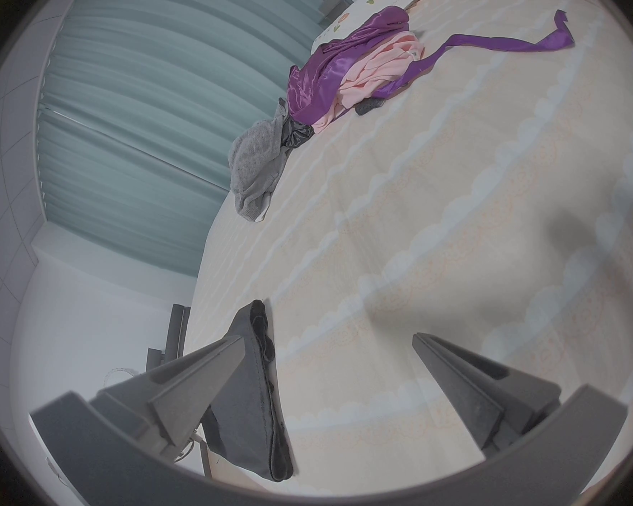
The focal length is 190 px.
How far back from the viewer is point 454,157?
107mm

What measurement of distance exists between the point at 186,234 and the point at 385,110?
2311 mm

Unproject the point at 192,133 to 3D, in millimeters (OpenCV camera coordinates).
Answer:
(-988, -927, 1134)

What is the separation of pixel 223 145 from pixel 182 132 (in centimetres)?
36.2

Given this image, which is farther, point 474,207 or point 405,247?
point 405,247

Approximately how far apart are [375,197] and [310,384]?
18.1cm

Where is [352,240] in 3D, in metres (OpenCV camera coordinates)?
(0.033, -0.011, 0.166)

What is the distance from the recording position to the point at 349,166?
205mm

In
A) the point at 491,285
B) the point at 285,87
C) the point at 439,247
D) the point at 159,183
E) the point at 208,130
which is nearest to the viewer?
the point at 491,285

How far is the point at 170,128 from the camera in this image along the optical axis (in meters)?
1.047

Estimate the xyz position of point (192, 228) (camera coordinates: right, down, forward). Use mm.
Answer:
(-1375, -257, 1831)

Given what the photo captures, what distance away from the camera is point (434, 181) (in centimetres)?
11.7

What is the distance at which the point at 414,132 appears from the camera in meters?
0.143

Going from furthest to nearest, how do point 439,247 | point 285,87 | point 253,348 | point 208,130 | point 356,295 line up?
point 208,130
point 285,87
point 253,348
point 356,295
point 439,247

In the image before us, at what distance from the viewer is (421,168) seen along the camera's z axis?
0.422 ft

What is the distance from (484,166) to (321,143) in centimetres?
26.0

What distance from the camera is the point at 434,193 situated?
0.116 m

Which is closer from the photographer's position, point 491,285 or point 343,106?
point 491,285

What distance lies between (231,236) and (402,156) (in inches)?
22.84

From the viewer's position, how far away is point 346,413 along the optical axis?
11.3 cm

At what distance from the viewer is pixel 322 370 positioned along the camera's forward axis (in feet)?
0.477

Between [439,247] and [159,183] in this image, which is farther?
[159,183]

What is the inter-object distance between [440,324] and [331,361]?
92mm
